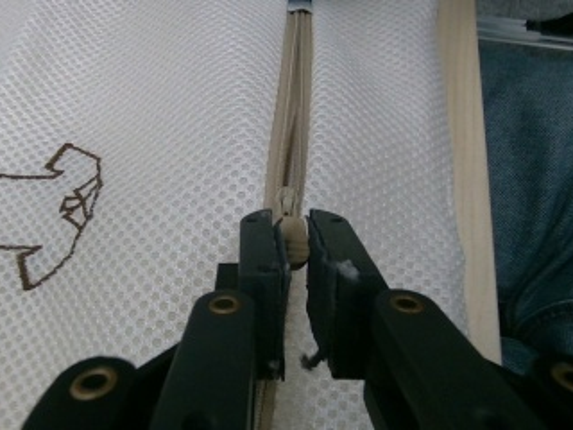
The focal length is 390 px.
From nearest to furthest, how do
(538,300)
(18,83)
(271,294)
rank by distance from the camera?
(271,294) < (18,83) < (538,300)

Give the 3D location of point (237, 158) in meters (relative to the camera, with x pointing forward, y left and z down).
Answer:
(0.161, 0.021, -0.023)

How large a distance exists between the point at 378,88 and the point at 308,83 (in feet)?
0.10

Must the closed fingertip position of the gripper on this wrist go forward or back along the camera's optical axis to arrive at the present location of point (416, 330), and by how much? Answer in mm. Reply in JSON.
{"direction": "back", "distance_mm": 50}

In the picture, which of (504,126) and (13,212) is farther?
(504,126)

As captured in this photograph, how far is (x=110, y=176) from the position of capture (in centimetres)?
15.8

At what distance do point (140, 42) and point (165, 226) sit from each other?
0.11 meters

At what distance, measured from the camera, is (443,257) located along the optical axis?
15.3cm

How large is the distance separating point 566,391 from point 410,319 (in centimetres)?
2.2

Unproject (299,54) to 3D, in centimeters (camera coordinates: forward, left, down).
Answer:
(18.5, -0.6, -7.6)

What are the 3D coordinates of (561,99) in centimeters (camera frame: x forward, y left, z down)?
(23.0, -15.5, -6.6)

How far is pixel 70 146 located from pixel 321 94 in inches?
4.43

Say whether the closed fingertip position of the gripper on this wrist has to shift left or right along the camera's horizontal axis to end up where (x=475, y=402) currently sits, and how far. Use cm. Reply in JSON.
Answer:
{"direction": "right", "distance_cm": 2.2}

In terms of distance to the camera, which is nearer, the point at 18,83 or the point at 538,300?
the point at 18,83

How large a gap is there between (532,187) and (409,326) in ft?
0.69

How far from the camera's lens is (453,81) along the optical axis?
193mm

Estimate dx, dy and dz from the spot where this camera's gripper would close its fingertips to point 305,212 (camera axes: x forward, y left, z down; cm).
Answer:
(2.8, -0.5, -0.9)

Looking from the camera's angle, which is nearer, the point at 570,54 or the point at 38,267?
the point at 38,267

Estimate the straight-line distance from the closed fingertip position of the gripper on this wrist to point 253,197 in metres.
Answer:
0.04

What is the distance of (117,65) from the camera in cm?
18.6

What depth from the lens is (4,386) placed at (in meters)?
0.12

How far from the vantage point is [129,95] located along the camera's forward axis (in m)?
0.18

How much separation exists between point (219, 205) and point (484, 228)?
0.346ft

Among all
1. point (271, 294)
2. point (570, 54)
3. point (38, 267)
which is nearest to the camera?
point (271, 294)

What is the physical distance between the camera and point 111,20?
0.653ft

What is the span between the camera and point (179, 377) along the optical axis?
0.05 m

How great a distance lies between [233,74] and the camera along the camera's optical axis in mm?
183
